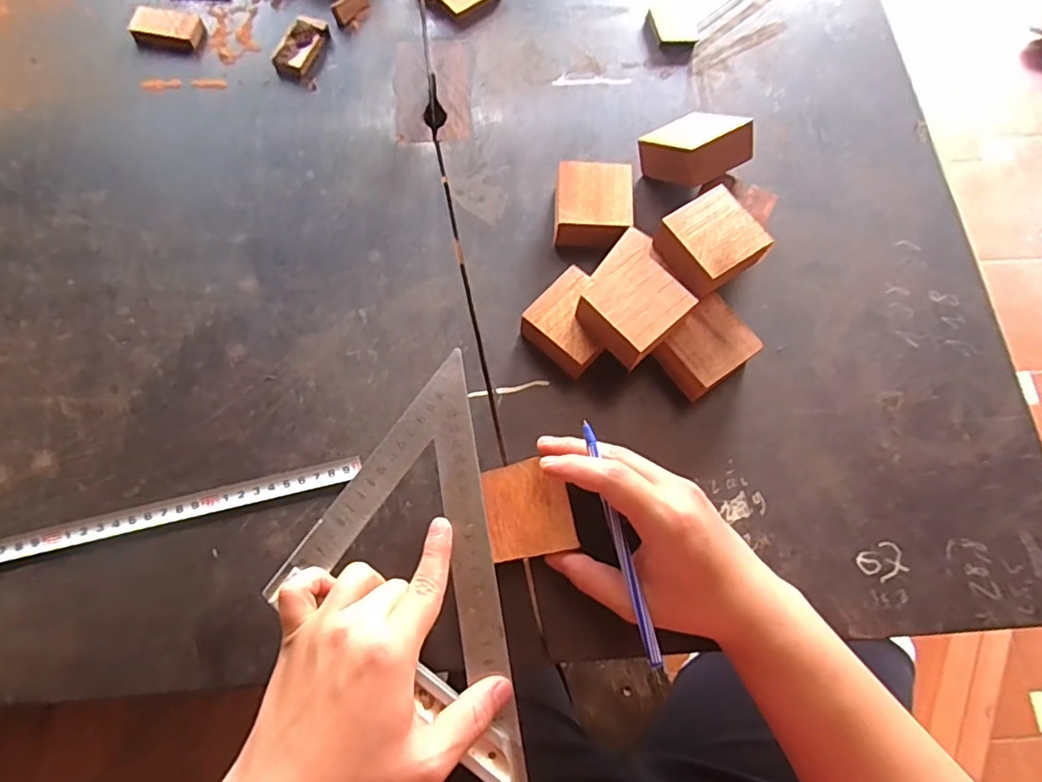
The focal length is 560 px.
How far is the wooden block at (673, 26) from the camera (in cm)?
50.0
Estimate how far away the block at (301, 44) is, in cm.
48.0
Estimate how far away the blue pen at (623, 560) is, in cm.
32.2
